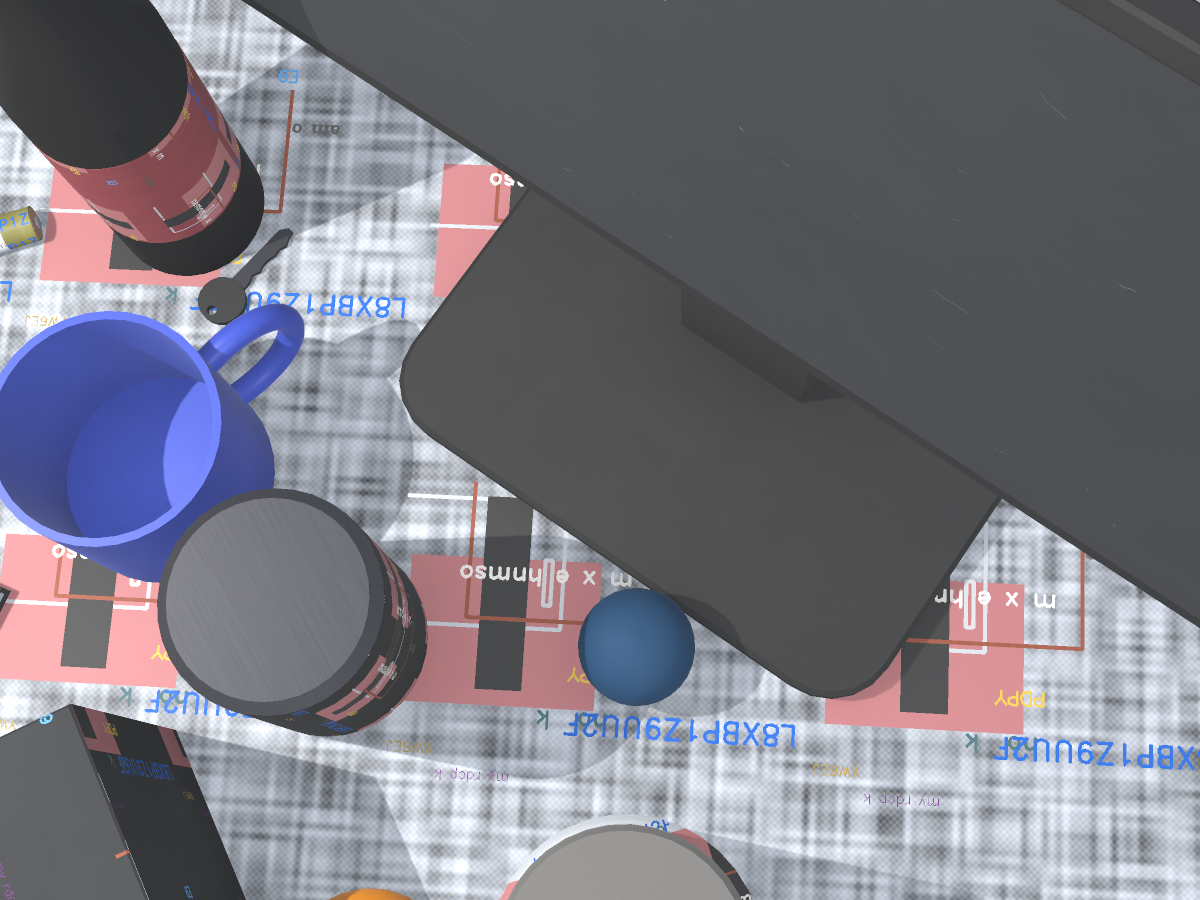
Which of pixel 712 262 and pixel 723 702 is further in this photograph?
pixel 723 702

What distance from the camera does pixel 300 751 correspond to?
0.68m

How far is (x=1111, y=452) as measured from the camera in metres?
0.49

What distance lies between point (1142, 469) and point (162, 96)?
33.3 centimetres

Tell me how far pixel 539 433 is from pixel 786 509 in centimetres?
9.8

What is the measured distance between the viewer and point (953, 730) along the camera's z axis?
2.195 ft

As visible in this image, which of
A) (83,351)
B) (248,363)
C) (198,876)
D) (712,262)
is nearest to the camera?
(712,262)

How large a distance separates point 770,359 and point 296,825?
24.6cm

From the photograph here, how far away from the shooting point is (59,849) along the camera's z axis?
55.4cm

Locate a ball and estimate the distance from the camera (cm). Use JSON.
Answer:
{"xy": [636, 646], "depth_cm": 63.8}

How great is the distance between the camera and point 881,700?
2.206 ft

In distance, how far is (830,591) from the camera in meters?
0.67

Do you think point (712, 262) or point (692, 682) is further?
point (692, 682)

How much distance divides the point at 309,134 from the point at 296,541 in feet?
0.71

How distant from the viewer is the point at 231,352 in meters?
0.64

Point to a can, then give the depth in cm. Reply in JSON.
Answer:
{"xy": [291, 614], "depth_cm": 57.8}

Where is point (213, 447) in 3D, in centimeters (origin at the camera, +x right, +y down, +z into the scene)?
(-13.3, -0.1, 62.0)

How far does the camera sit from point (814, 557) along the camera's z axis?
26.59 inches

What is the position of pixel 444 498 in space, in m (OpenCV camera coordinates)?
(-0.060, 0.019, 0.697)
